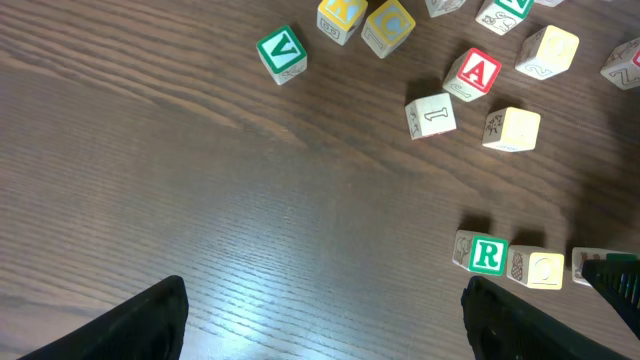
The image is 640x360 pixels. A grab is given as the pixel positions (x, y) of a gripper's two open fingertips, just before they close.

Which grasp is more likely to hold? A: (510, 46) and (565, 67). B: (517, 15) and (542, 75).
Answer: A

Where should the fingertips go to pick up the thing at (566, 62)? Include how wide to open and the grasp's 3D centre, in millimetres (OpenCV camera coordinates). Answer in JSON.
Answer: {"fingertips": [[527, 93], [540, 19]], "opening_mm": 67, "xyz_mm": [189, -111, 287]}

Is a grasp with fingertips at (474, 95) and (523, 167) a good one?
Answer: No

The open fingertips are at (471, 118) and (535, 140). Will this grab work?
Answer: Yes

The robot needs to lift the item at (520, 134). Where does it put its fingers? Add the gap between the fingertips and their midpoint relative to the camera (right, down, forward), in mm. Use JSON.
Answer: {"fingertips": [[499, 96], [500, 170]], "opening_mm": 66, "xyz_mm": [157, -42, 286]}

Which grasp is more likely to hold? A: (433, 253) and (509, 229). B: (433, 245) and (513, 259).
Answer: A

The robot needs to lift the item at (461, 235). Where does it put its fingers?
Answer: [[469, 288], [479, 209]]

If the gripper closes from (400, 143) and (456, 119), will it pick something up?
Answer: Yes

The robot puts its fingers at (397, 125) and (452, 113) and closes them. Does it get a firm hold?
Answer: Yes

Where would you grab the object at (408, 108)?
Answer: [[421, 87], [428, 150]]

